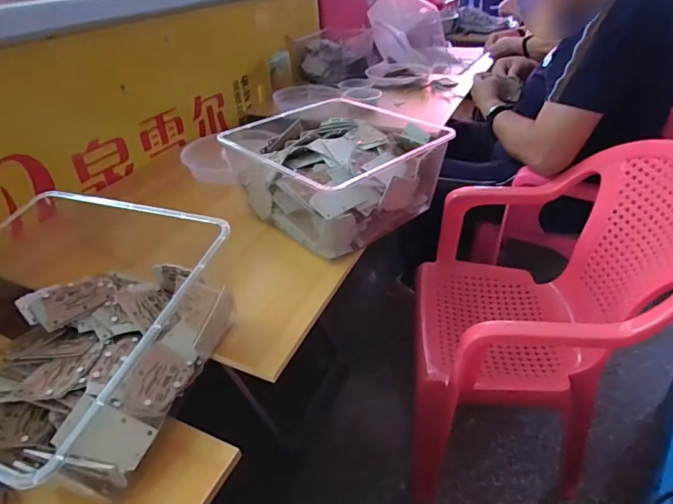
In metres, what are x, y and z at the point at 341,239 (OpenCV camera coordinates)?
(0.007, -0.019, 0.667)

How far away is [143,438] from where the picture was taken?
1.480 feet

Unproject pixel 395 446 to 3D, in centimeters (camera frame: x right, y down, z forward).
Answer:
(15.0, 49.1, 110.0)

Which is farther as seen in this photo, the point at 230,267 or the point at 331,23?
the point at 331,23

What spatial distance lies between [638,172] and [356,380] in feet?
2.570

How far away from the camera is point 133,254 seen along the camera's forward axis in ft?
2.208

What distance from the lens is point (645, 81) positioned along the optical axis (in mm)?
995

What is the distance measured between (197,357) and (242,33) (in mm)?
989

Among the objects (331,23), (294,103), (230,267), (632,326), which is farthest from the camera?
(331,23)

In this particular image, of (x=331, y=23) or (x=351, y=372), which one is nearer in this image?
(x=351, y=372)

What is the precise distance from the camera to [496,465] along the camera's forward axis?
3.116ft

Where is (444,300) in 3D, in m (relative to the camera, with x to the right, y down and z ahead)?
(0.236, 0.105, 0.950)

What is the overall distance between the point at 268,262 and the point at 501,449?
700mm

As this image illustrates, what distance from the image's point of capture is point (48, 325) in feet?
1.772

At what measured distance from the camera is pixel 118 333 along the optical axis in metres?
0.536

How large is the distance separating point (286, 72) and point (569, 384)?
1.120 m

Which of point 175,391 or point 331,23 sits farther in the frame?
point 331,23

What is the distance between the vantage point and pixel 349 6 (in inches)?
60.79

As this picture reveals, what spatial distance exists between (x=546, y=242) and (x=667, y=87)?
41.9 centimetres

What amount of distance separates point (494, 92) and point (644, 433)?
86.5 centimetres

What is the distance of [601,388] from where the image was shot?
3.588 feet

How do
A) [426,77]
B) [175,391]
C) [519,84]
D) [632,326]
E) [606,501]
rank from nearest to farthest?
[175,391] → [632,326] → [606,501] → [519,84] → [426,77]

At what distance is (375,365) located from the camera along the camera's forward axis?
1202mm
